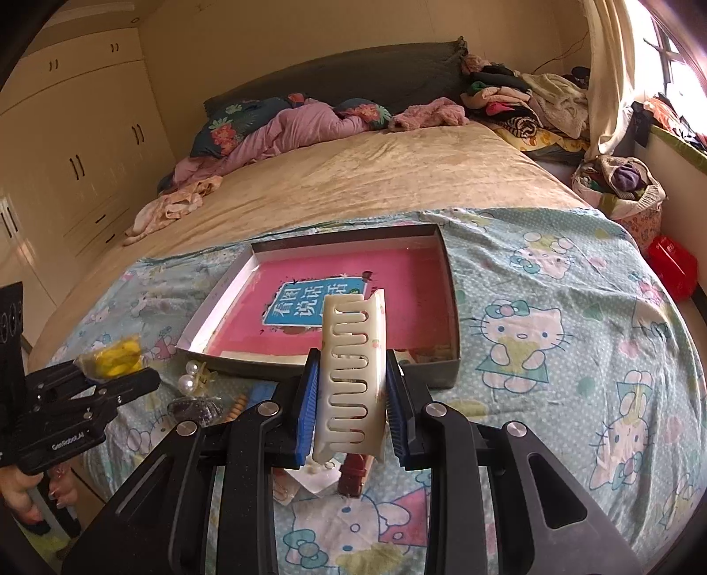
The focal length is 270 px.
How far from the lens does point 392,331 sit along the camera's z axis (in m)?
0.274

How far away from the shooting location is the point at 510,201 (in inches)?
17.75

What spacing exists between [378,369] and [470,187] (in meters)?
0.565

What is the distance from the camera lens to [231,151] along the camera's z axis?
127.9 centimetres

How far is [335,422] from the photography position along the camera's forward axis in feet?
0.313

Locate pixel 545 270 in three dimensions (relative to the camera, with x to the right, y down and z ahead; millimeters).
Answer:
(256, -27, 292)

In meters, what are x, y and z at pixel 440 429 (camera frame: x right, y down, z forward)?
(0.025, 0.038, 0.065)

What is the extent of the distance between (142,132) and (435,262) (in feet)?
9.669

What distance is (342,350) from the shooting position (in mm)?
111

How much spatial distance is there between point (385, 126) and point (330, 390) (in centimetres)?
156.3

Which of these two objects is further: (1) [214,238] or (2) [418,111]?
(2) [418,111]

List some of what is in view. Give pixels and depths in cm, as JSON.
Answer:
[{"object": "brown strap", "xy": [354, 474], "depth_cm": 14.5}, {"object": "Hello Kitty sheet", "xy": [553, 354], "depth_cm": 20.0}, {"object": "pearl clip", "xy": [195, 375], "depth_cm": 24.8}]

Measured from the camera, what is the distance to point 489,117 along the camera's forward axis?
1189mm

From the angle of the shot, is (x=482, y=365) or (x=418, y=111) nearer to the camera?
(x=482, y=365)

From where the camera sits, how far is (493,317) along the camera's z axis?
0.252m

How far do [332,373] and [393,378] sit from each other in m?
0.025

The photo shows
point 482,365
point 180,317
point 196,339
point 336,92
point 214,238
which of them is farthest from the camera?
point 336,92

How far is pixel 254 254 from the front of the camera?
435mm
